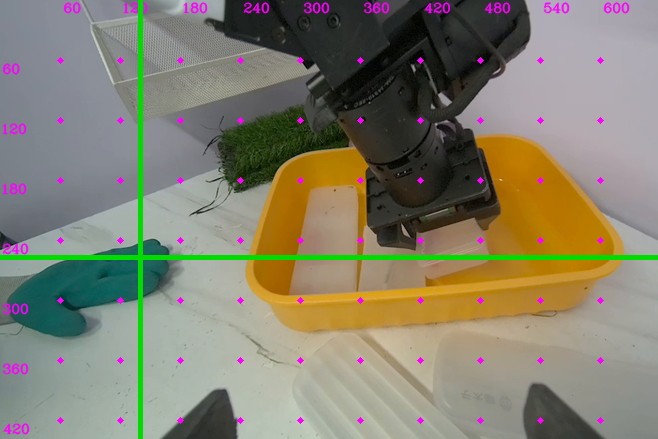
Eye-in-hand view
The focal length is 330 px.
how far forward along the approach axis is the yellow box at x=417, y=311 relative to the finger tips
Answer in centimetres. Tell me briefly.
Approximately 18.2 cm.

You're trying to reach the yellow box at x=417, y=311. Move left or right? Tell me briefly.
Pretty sure it's right.

